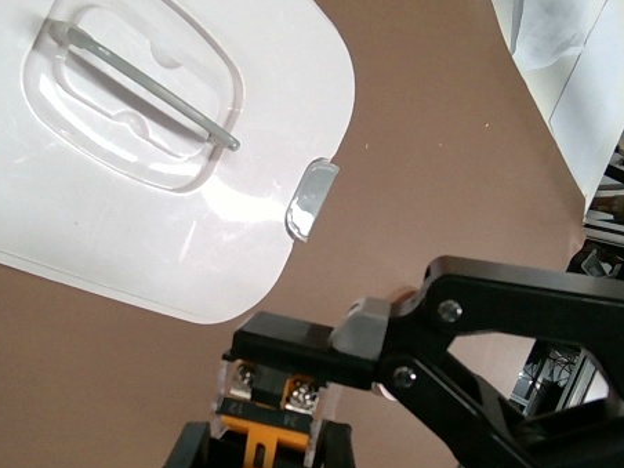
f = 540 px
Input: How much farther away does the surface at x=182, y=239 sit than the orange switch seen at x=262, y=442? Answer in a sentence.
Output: Along the optical axis, the surface at x=182, y=239 is offset behind the orange switch seen at x=262, y=442 by 21.0 cm.
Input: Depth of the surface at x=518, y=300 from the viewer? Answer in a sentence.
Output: Along the camera's viewing axis, the surface at x=518, y=300 is 13.0 cm out.
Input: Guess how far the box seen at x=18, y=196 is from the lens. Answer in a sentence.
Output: The box seen at x=18, y=196 has a depth from the camera of 26.6 cm.
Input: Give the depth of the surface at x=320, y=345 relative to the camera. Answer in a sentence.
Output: The z-distance from the camera to the surface at x=320, y=345 is 14.3 cm.
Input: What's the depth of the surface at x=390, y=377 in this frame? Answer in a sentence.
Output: The depth of the surface at x=390, y=377 is 13.7 cm.
